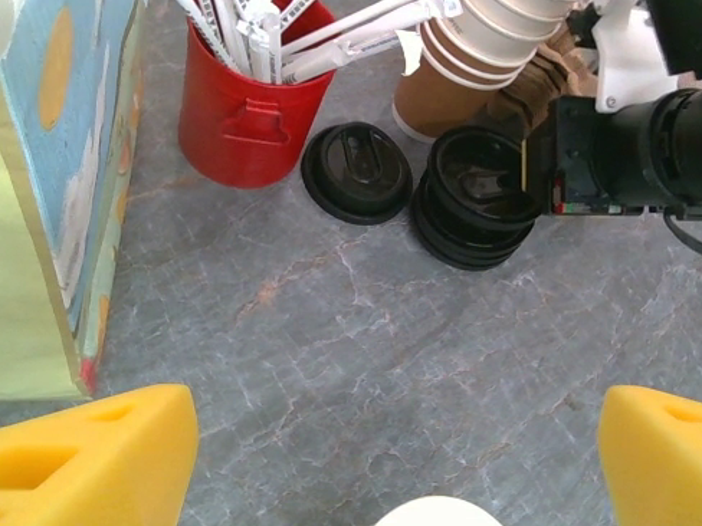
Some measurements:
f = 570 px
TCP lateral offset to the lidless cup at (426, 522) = Right: 1.3cm.
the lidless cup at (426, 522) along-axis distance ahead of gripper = 8.5cm.
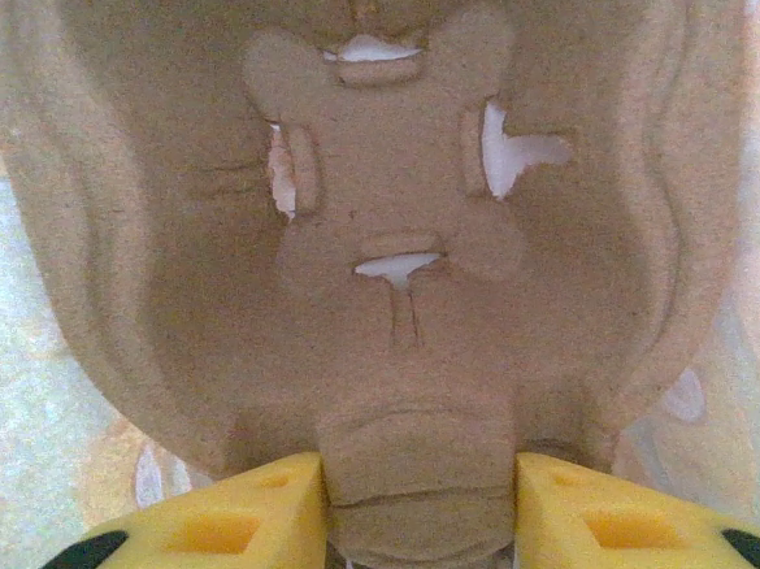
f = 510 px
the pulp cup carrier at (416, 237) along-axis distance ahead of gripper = 3.9cm.
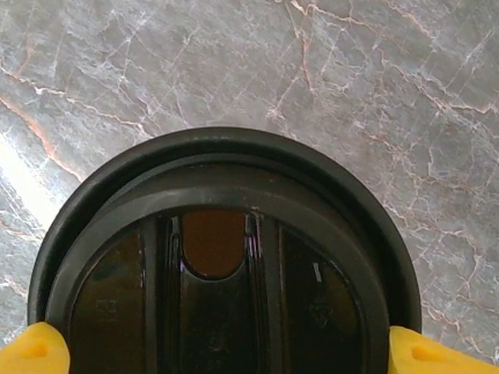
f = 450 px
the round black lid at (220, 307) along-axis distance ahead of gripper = 1.1cm.
